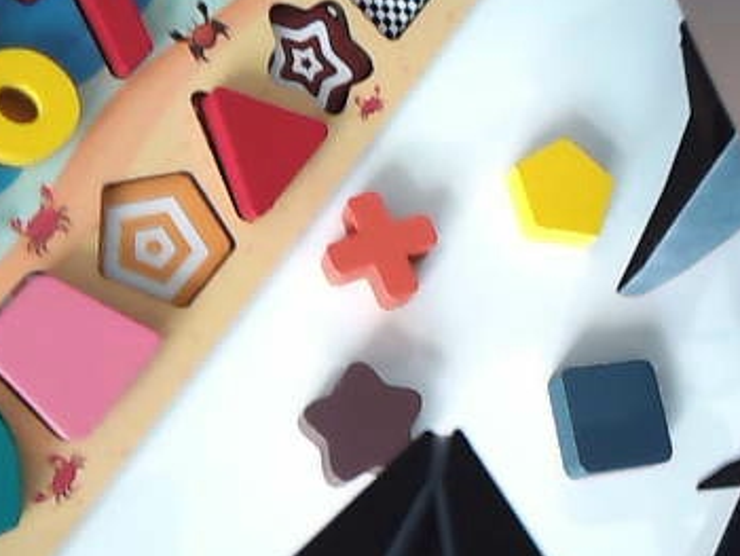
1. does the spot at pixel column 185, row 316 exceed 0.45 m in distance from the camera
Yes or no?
no
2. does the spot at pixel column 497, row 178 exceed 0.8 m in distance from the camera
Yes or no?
no
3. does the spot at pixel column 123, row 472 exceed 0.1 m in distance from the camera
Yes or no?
yes
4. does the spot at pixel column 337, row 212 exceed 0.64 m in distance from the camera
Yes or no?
no
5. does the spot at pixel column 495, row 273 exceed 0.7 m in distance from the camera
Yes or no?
no
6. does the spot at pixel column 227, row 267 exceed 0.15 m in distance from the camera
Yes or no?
yes
